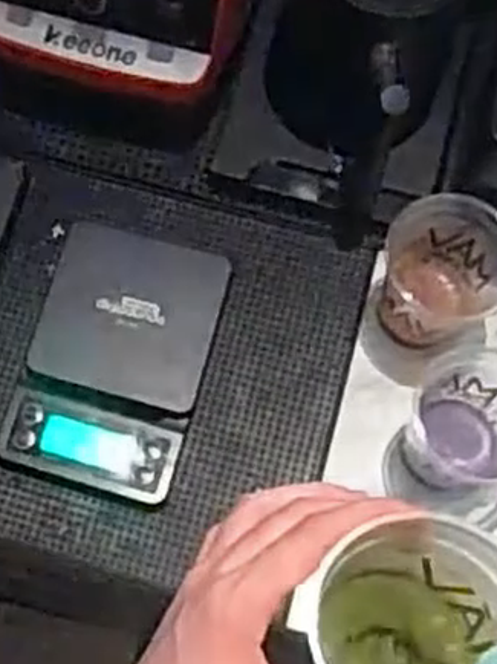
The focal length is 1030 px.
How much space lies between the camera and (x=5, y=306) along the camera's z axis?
0.745m

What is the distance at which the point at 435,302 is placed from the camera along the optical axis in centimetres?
78.1

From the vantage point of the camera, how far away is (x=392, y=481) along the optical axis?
75.6 centimetres

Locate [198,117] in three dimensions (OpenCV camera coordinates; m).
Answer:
(-0.040, -0.165, 0.801)

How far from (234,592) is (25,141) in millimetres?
480

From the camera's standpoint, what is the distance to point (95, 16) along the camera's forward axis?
72.6cm

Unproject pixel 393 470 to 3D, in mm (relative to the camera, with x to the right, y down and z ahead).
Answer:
(103, 100, 760)

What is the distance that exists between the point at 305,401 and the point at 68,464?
0.588ft

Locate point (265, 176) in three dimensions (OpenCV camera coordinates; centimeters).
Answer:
(1.1, -11.7, 79.3)

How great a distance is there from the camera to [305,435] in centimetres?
76.3

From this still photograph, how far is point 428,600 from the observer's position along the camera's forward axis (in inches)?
18.39

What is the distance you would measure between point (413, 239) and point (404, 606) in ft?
1.112

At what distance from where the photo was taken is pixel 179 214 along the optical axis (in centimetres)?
77.5

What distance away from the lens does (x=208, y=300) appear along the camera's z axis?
0.750 meters

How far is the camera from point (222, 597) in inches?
15.96
